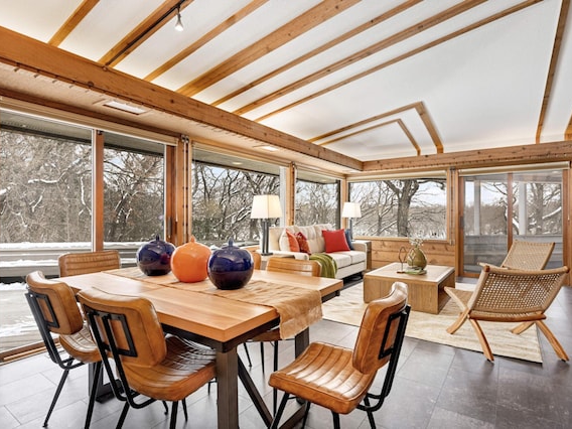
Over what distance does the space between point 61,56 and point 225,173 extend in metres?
2.82

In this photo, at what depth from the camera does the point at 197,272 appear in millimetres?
2014

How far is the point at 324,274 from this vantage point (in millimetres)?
4813

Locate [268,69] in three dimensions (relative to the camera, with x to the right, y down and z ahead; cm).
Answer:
(-17, -141, 327)

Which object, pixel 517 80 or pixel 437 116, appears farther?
pixel 437 116

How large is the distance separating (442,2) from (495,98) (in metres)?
2.35

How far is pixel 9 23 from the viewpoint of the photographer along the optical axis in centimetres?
221

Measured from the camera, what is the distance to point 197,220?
457 centimetres

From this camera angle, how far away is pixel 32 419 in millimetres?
1950

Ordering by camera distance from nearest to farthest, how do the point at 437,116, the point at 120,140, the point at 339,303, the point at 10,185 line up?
the point at 10,185 → the point at 120,140 → the point at 339,303 → the point at 437,116

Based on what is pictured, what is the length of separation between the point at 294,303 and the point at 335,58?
8.45 ft

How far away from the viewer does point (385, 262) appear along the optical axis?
7.21 metres

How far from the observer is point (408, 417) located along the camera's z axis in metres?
1.95

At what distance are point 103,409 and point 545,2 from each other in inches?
174

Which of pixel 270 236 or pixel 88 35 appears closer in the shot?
pixel 88 35

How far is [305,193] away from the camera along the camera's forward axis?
6.89 metres

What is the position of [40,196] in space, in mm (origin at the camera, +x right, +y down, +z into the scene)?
(-2209, -159, 3027)

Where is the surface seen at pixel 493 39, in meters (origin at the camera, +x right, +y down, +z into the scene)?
(2.00, -1.68, 3.24)

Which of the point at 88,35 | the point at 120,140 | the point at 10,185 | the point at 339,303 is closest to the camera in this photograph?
the point at 88,35

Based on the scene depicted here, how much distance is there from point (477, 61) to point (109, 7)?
352cm

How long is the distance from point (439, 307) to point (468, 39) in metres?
2.89

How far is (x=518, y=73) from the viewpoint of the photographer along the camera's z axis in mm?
3825
